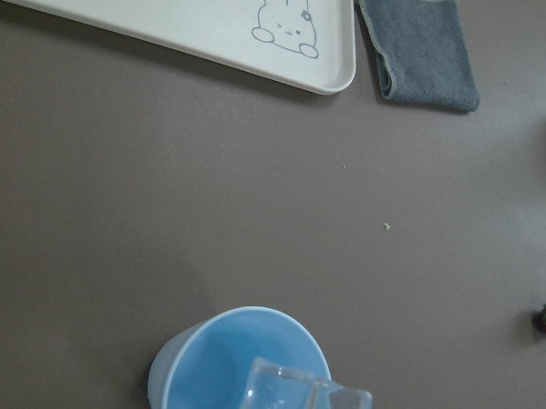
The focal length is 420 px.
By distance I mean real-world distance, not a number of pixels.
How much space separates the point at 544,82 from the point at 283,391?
1.713 feet

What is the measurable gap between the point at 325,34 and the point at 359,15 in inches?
2.03

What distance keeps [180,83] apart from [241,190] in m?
0.08

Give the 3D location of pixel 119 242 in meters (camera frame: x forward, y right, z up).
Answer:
(0.243, -0.088, -0.022)

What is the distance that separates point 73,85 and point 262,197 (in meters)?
0.14

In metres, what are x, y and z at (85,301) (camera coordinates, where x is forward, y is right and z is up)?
(0.227, -0.101, -0.053)

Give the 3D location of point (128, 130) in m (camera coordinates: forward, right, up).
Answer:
(0.262, -0.090, 0.046)

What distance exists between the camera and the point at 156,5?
292mm

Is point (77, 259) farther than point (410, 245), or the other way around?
point (410, 245)

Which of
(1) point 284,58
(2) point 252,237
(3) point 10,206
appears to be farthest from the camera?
(1) point 284,58

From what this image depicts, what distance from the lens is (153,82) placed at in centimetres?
27.8

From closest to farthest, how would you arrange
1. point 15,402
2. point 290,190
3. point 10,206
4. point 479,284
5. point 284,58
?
1. point 15,402
2. point 10,206
3. point 290,190
4. point 284,58
5. point 479,284

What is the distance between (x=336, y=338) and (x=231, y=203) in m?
0.12

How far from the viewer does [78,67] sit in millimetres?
258

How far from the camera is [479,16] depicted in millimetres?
481

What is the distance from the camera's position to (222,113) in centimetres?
29.6

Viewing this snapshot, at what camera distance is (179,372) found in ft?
0.77

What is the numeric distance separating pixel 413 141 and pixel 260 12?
0.17 metres

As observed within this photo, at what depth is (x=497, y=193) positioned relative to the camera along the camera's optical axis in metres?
0.41

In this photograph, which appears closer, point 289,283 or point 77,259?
point 77,259

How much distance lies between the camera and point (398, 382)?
30.7 centimetres

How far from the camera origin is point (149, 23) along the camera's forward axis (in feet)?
0.94

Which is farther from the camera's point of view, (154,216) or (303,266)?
(303,266)
